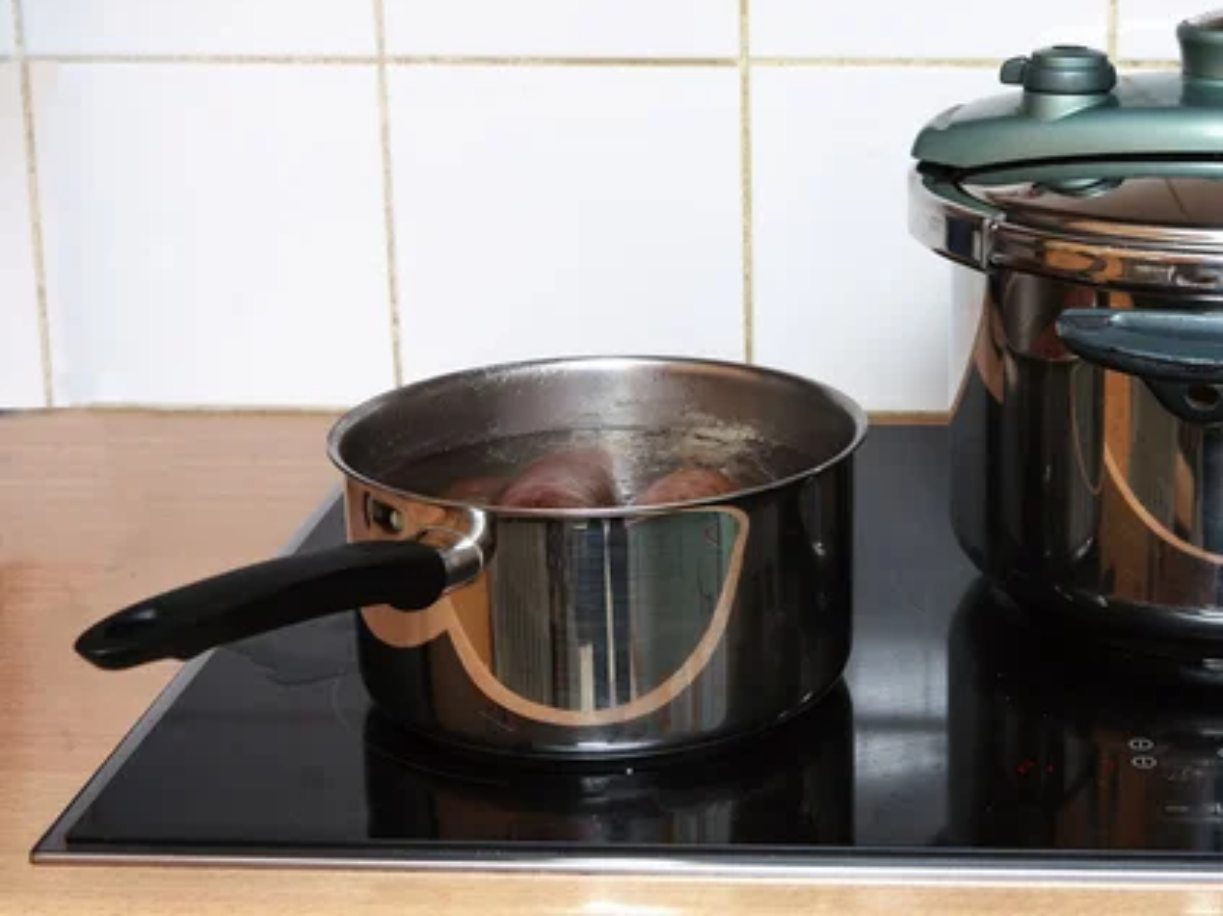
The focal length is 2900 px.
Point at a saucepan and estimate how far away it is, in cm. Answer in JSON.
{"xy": [568, 559], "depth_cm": 98.4}
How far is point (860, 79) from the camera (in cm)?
137.4
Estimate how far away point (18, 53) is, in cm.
138.7
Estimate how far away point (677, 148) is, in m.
1.387
